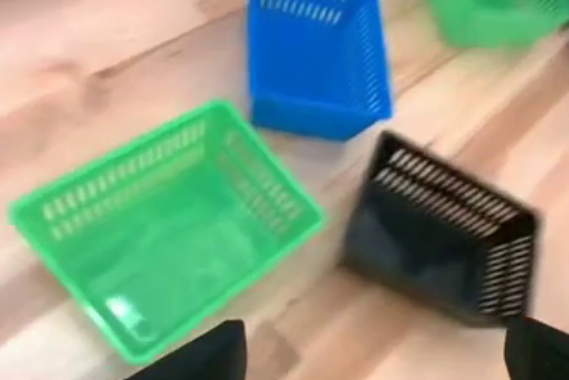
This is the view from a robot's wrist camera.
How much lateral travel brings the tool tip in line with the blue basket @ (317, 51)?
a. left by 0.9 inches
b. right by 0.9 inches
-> a
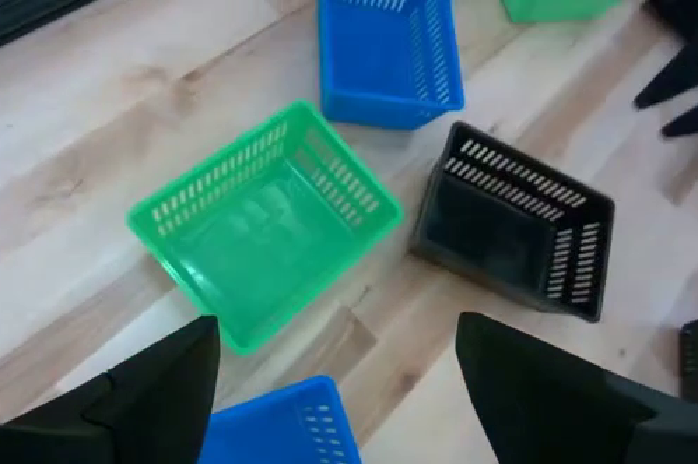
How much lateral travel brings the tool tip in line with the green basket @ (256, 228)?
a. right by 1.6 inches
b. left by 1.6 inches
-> b
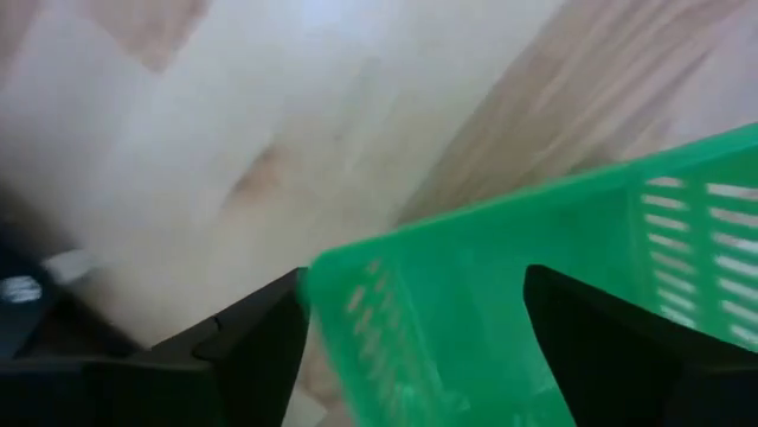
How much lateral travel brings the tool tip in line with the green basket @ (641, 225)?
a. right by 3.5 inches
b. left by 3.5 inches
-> a
